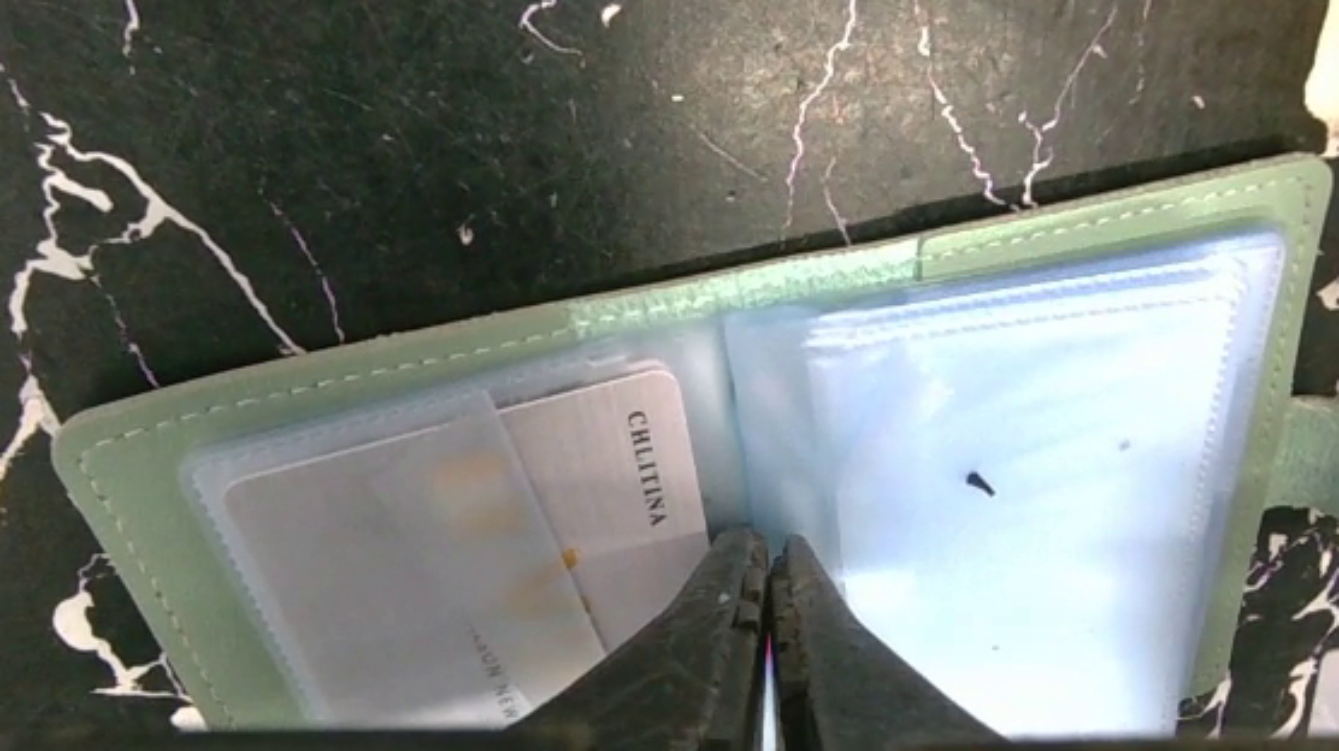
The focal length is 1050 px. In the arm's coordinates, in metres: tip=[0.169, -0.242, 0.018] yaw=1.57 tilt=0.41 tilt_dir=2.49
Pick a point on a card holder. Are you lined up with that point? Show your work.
Card holder: at (988, 403)
Going straight down, the gripper lands at: (758, 534)
Offset right in the picture ≈ 0.028 m
Offset up in the picture ≈ 0.025 m
Picture right, in the arm's axes = (cos(yaw), sin(yaw)) = (cos(1.57), sin(1.57)) = (0.001, 1.000)
Picture up, in the arm's axes = (-sin(yaw), cos(yaw)) = (-1.000, 0.001)
Move = offset right · picture right + offset up · picture up = 0.028 · (0.001, 1.000) + 0.025 · (-1.000, 0.001) = (-0.025, 0.028) m
Target = tip + move = (0.169, -0.242) + (-0.025, 0.028) = (0.144, -0.214) m
Distance to move = √((-0.025)² + 0.028²) = 0.038 m
Lined up (within 0.02 m)? 0.038 ≥ 0.02, so no
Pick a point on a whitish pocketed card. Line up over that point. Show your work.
Whitish pocketed card: at (605, 448)
Going straight down, the gripper lands at: (758, 534)
Offset right in the picture ≈ -0.021 m
Offset up in the picture ≈ 0.022 m
Picture right, in the arm's axes = (cos(yaw), sin(yaw)) = (cos(1.57), sin(1.57)) = (0.001, 1.000)
Picture up, in the arm's axes = (-sin(yaw), cos(yaw)) = (-1.000, 0.001)
Move = offset right · picture right + offset up · picture up = -0.021 · (0.001, 1.000) + 0.022 · (-1.000, 0.001) = (-0.022, -0.021) m
Target = tip + move = (0.169, -0.242) + (-0.022, -0.021) = (0.147, -0.263) m
Distance to move = √((-0.022)² + (-0.021)²) = 0.030 m
Already lined up (within 0.02 m)? 0.030 ≥ 0.02, so no
